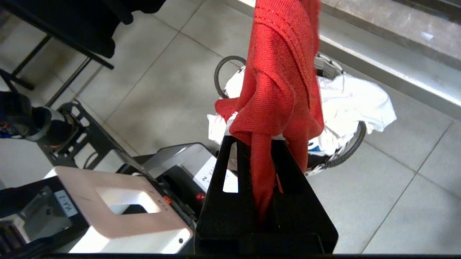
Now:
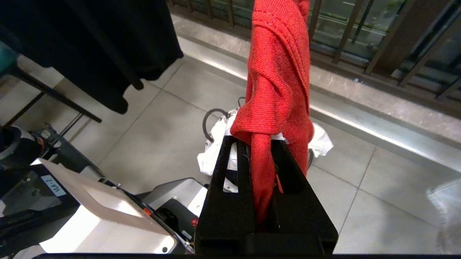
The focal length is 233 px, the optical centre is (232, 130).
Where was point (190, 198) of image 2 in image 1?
[197, 167]
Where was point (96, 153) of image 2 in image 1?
[107, 104]
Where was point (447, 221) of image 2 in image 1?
out of view
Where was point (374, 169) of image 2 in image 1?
[445, 150]
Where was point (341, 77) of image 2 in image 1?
[425, 14]
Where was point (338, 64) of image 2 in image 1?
out of view
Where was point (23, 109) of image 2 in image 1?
[34, 52]
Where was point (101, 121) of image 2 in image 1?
[113, 67]
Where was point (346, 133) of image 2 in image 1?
[411, 99]
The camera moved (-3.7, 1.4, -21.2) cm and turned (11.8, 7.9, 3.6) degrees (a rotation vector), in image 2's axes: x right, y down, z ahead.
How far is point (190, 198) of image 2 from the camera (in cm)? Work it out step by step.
Match in image 1: (197, 167)
Lens distortion: small
With the camera's turn undone = (197, 167) rotated by (-11.8, -7.9, -3.6) degrees = (164, 224)
Parallax in x = 164 − 190 = -26 px
Pixels from centre = 164 − 232 = -68 px
Depth = (focal length × move right − pixels from centre × move ahead) / parallax = (233 × (-3.7) − (-68) × (-21.2)) / (-26) = (-862.1 − 1441.6) / (-26) = -2303.7 / (-26) = 88.6 cm
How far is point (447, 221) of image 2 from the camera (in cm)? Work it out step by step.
Match in image 1: out of view, so can't triangulate
Depth ≈ 54.1 cm
